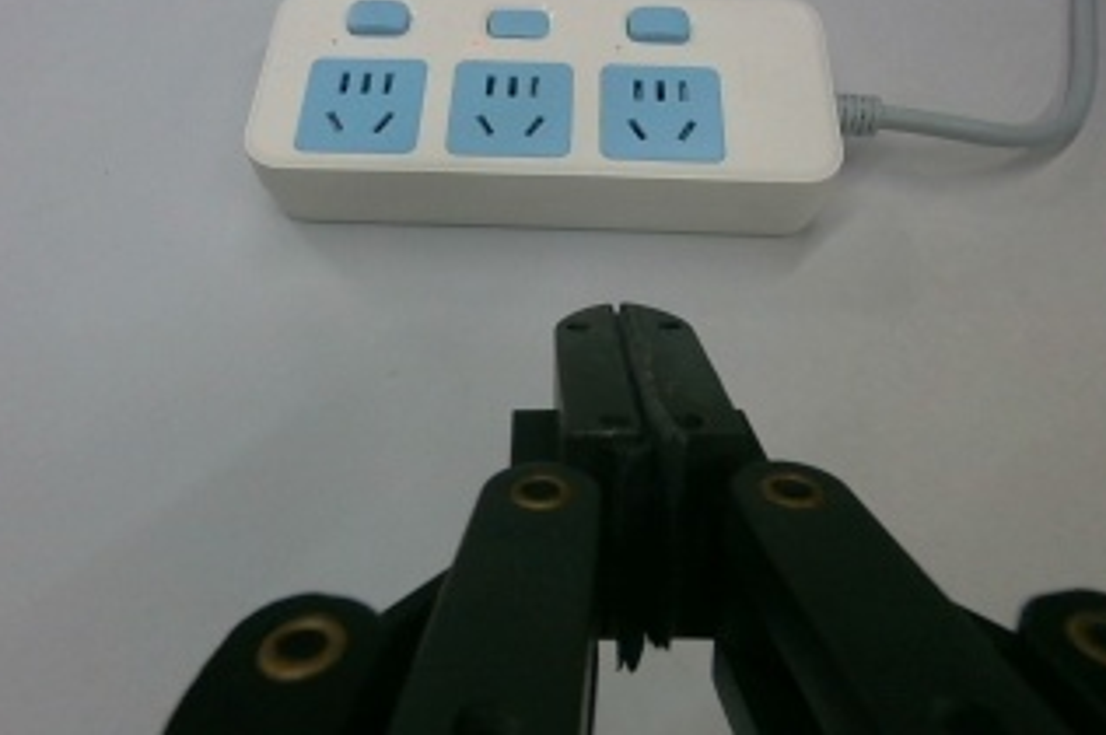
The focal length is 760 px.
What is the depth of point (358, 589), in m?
0.187
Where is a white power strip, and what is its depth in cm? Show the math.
Location: (467, 106)
Edges: (258, 98), (835, 117)
Size in the image = sqrt((835 - 258)**2 + (117 - 98)**2) = 577 px
Real size ~ 16.7 cm
Distance = focal length * real size / size in the image = 760 * 16.7 / 577 = 22.0 cm
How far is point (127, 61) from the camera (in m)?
0.262
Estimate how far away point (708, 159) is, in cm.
21.1
